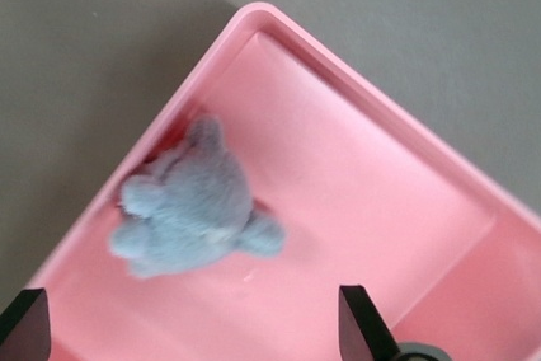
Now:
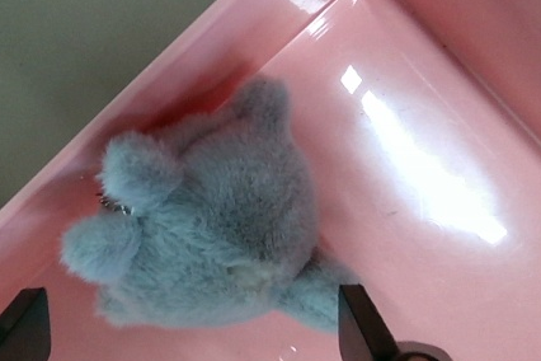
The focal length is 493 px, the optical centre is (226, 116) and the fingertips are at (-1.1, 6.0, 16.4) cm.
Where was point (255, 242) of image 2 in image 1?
[214, 218]
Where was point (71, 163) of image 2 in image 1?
[104, 199]
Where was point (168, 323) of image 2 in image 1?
[173, 271]
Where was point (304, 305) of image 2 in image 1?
[250, 245]
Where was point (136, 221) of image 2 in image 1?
[145, 221]
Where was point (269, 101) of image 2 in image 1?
[208, 132]
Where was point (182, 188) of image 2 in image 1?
[167, 199]
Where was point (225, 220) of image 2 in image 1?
[194, 211]
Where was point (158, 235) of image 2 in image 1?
[159, 226]
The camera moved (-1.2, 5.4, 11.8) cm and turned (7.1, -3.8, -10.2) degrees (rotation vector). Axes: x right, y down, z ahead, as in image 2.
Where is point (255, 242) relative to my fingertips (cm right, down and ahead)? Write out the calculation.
Same point in image 1: (214, 218)
Lens distortion: small
Corrected for the turn = (214, 218) rotated by (-7.1, 3.8, 10.2) degrees = (223, 282)
Disparity in y = 282 - 242 = 40 px
Pixels from centre = 282 - 116 = 166 px
Depth = (focal length · move down - pixels from centre · move ahead) / disparity = (493 · 5.4 - 166 · 11.8) / 40 = (2662.2 - 1958.8) / 40 = 703.4 / 40 = 17.6 cm
Right of the camera = (x - centre x) · depth / focal length = (255 - 226) · 17.6 / 493 = 1.0 cm
Down from the camera = (y - centre y) · depth / focal length = (242 - 116) · 17.6 / 493 = 4.5 cm
Offset = (right, down, depth) - fingertips = (1.0, 4.5, 17.6) - (-1.1, 6.0, 16.4) = (2.1, -1.5, 1.2) cm
Between the fingers? maybe
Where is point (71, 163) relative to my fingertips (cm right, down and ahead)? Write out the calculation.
Same point in image 1: (104, 199)
Lens distortion: small
Corrected for the turn = (104, 199) rotated by (-7.1, 3.8, 10.2) degrees = (117, 241)
Disparity in y = 241 - 163 = 78 px
Pixels from centre = 241 - 116 = 125 px
Depth = (focal length · move down - pixels from centre · move ahead) / disparity = (493 · 5.4 - 125 · 11.8) / 78 = (2662.2 - 1475) / 78 = 1187.2 / 78 = 15.2 cm
Right of the camera = (x - centre x) · depth / focal length = (71 - 226) · 15.2 / 493 = -4.8 cm
Down from the camera = (y - centre y) · depth / focal length = (163 - 116) · 15.2 / 493 = 1.4 cm
Offset = (right, down, depth) - fingertips = (-4.8, 1.4, 15.2) - (-1.1, 6.0, 16.4) = (-3.7, -4.6, -1.2) cm
Between the fingers? no
